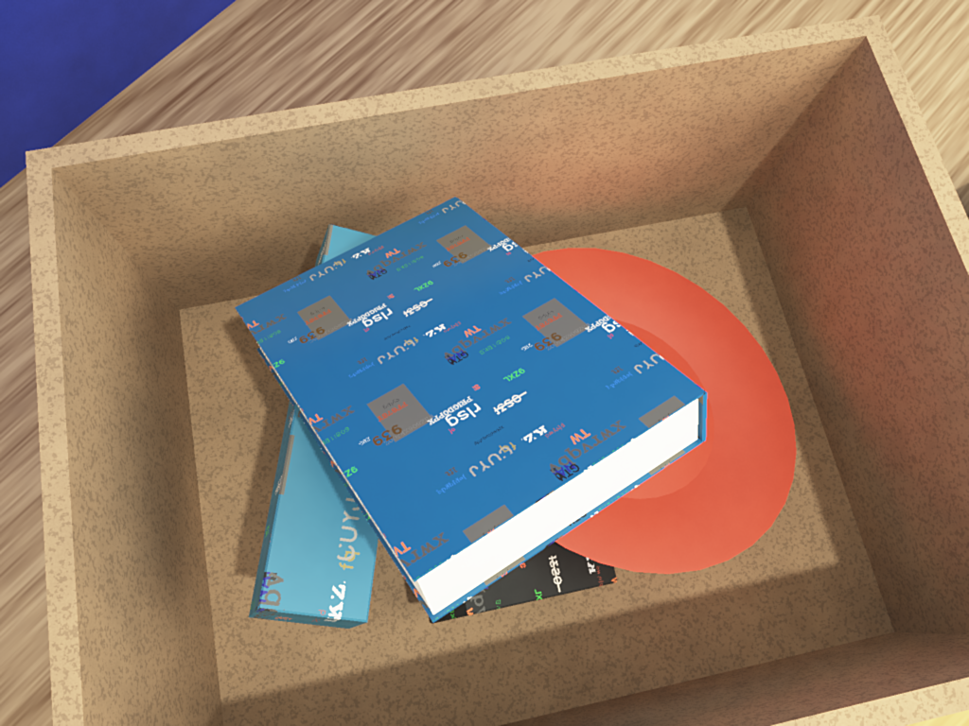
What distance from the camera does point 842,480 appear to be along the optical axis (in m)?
0.484

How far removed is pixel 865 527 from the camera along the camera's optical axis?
46.9 cm

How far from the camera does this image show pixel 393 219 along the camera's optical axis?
45.5 cm

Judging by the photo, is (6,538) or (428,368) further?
(6,538)

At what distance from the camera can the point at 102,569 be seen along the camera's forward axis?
1.052 ft

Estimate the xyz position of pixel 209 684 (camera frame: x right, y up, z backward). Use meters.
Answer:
(-0.146, -0.171, -0.424)

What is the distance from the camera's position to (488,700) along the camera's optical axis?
0.442m

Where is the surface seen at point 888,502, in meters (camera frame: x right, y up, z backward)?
(0.222, -0.077, -0.440)

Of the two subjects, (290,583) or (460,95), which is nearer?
(290,583)

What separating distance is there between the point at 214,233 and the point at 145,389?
0.090 metres

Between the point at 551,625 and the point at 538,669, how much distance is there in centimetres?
2.5

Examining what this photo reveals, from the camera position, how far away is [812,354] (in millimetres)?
491

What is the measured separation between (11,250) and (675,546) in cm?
45.1

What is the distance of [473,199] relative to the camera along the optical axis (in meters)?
0.452

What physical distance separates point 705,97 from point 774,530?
25.2 cm

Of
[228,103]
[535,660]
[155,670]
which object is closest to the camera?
[155,670]

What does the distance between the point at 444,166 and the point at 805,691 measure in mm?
297

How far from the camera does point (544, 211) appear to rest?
0.484 metres

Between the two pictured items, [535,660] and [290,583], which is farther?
[535,660]

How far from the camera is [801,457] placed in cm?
48.9

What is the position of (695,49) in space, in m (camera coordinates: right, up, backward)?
(0.100, 0.148, -0.377)

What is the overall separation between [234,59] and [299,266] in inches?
7.50

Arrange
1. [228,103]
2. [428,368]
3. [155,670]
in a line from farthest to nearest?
[228,103] > [155,670] > [428,368]
